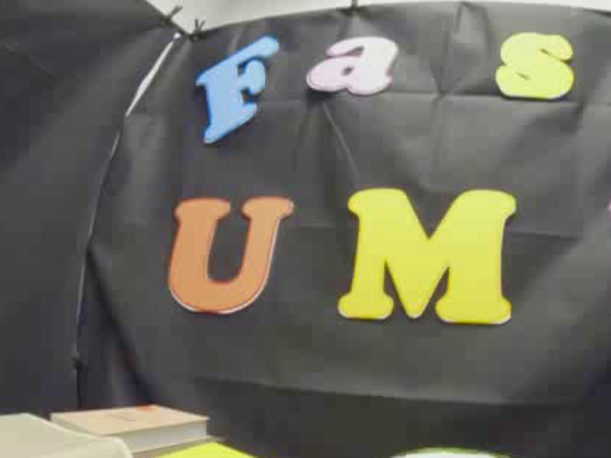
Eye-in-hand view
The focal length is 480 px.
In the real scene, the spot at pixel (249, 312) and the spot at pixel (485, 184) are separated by 61cm, point to point.
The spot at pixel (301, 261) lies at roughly 106cm from the camera.
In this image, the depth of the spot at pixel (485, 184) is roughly 96cm.
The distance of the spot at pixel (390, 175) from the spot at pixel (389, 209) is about 9cm.
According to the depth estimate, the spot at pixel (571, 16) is 105cm from the camera.
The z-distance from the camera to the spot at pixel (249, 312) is 106cm.
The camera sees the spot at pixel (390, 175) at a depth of 105cm.
